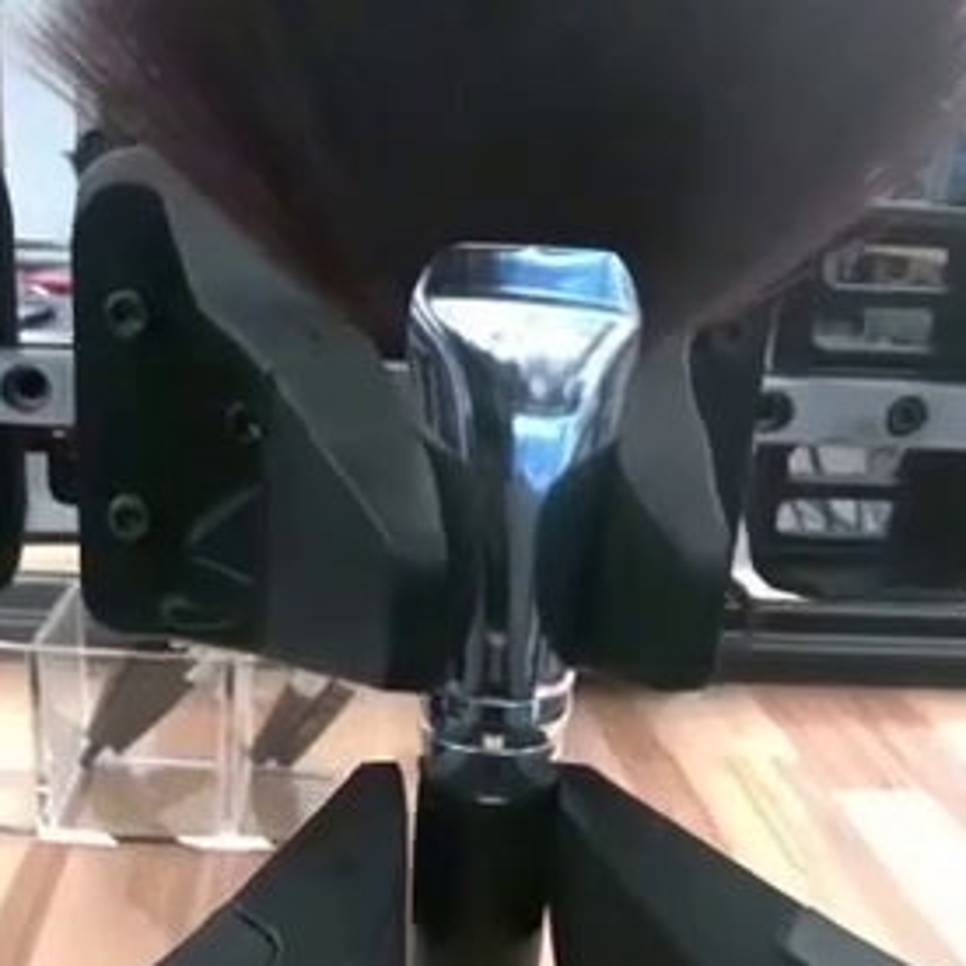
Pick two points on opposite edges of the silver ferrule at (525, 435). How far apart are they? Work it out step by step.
Actual size ≈ 4.3 cm
Opposite edges: (525, 246), (525, 754)
Size in pixels = 754 − 246 = 508 px
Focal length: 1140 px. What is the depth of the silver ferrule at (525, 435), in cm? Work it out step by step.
Distance = focal length × actual size / size in pixels = 1140 × 4.3 / 508 = 9.6 cm
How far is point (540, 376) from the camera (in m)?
0.09
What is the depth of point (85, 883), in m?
0.39
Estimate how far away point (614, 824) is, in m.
0.09
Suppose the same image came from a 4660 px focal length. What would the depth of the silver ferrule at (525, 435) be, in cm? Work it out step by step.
Distance = focal length × actual size / size in pixels = 4660 × 4.3 / 508 = 39.4 cm
